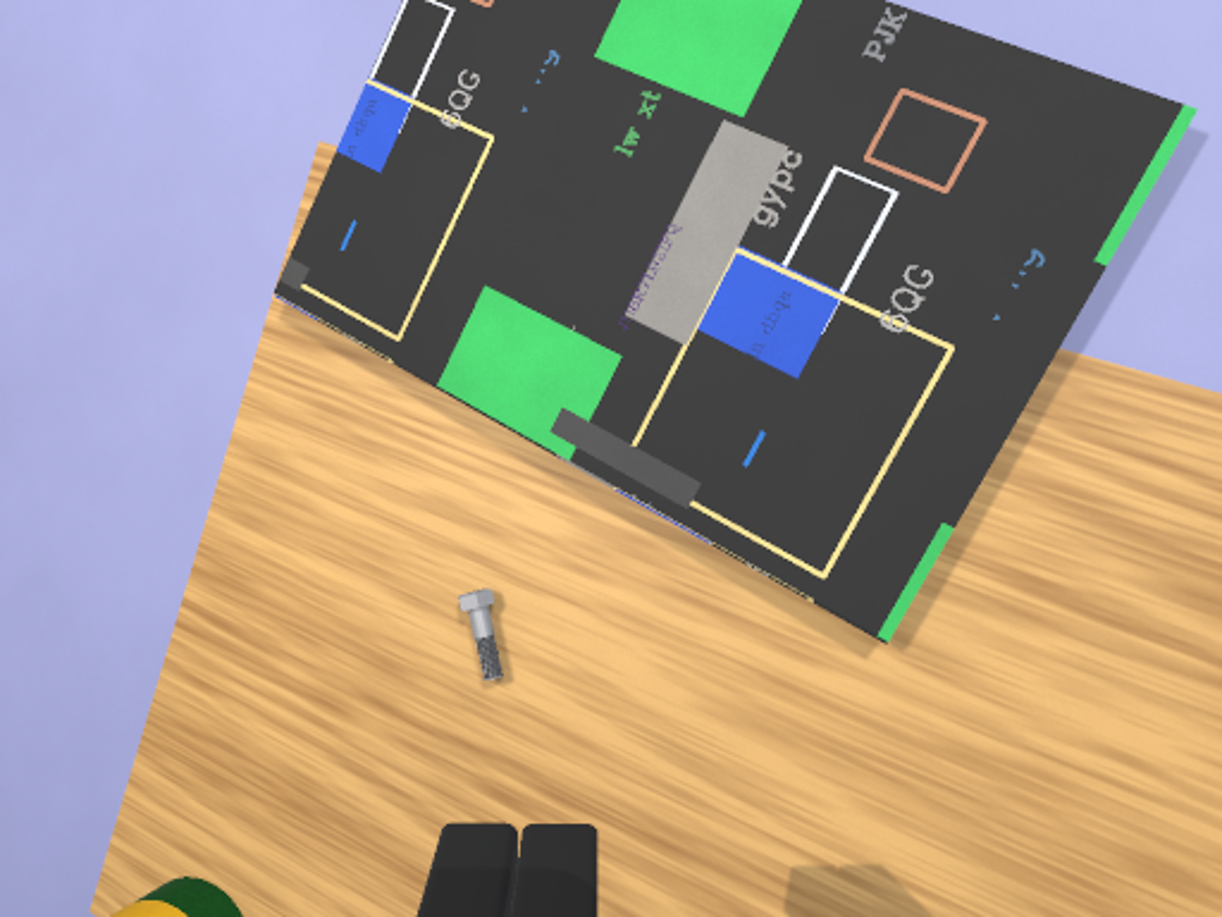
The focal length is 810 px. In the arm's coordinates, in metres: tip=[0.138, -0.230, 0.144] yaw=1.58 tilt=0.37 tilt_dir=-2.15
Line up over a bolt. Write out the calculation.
Bolt: at (483, 631)
Spot straight below the gripper: (668, 683)
Error right in the image ≈ -0.052 m
Error up in the image ≈ 0.011 m
Image right, in the arm's axes = (cos(yaw), sin(yaw)) = (cos(1.58), sin(1.58)) = (-0.009, 1.000)
Image up, in the arm's axes = (-sin(yaw), cos(yaw)) = (-1.000, -0.009)
Move = error right × image right + error up × image up = -0.052 × (-0.009, 1.000) + 0.011 × (-1.000, -0.009) = (-0.011, -0.052) m
Goal = tip + move = (0.138, -0.230) + (-0.011, -0.052) = (0.127, -0.282) m
Distance to move = √((-0.011)² + (-0.052)²) = 0.053 m
Lined up before the move (within 0.02 m)? 0.053 ≥ 0.02, so no
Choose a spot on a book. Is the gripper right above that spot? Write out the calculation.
Book: at (733, 254)
Spot straight below the gripper: (668, 683)
Error right in the image ≈ 0.017 m
Error up in the image ≈ 0.113 m
Image right, in the arm's axes = (cos(yaw), sin(yaw)) = (cos(1.58), sin(1.58)) = (-0.009, 1.000)
Image up, in the arm's axes = (-sin(yaw), cos(yaw)) = (-1.000, -0.009)
Move = error right × image right + error up × image up = 0.017 × (-0.009, 1.000) + 0.113 × (-1.000, -0.009) = (-0.113, 0.016) m
Goal = tip + move = (0.138, -0.230) + (-0.113, 0.016) = (0.025, -0.214) m
Distance to move = √((-0.113)² + 0.016²) = 0.114 m
Lined up (within 0.02 m)? 0.114 ≥ 0.02, so no
